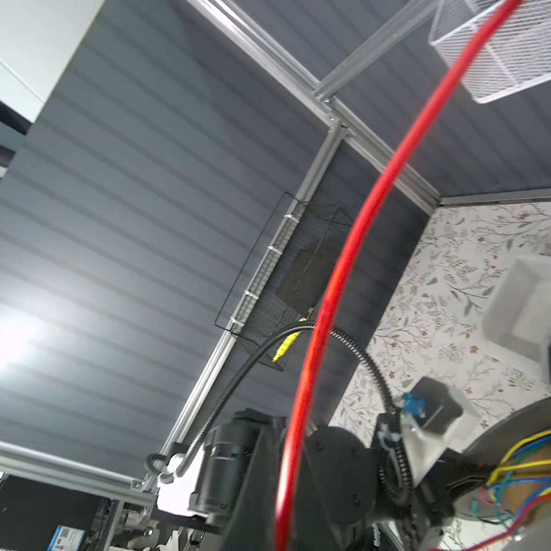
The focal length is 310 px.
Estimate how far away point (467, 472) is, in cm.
29.5
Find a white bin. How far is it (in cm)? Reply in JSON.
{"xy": [538, 289], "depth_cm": 57.9}
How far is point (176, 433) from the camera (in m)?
0.772
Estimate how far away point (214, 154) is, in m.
0.735
